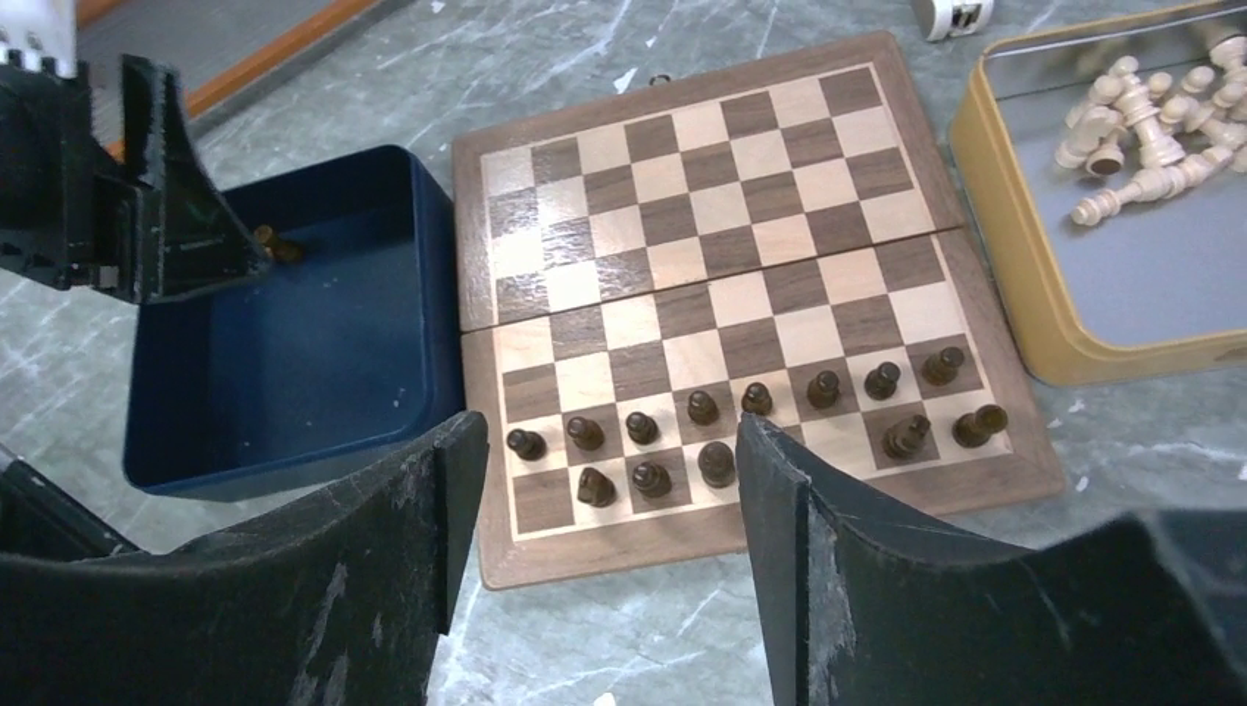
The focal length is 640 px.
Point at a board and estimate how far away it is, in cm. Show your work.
Pixel: (716, 236)
Edges: (464, 352), (978, 262)
Apparent size = sqrt((978 - 464)**2 + (352 - 262)**2) = 522 px
Actual size ~ 28.6 cm
Distance from the camera = focal length * actual size / apparent size = 640 * 28.6 / 522 = 35.1 cm
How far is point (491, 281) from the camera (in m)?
0.381
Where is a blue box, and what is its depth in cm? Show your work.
Pixel: (300, 368)
Edges: (135, 348), (455, 283)
Apparent size = sqrt((455 - 135)**2 + (348 - 283)**2) = 327 px
Actual size ~ 19.1 cm
Distance from the camera = focal length * actual size / apparent size = 640 * 19.1 / 327 = 37.4 cm
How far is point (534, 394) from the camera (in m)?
0.354
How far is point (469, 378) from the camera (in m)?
0.363
